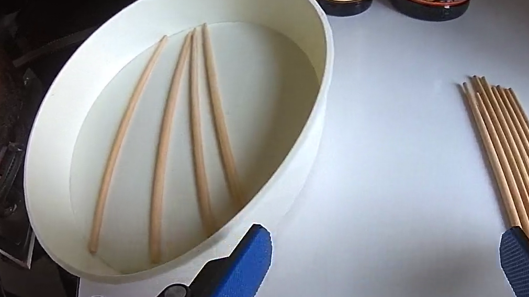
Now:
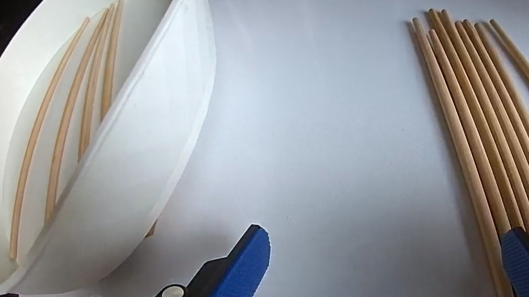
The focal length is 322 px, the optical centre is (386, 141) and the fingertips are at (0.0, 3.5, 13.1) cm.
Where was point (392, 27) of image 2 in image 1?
[443, 87]
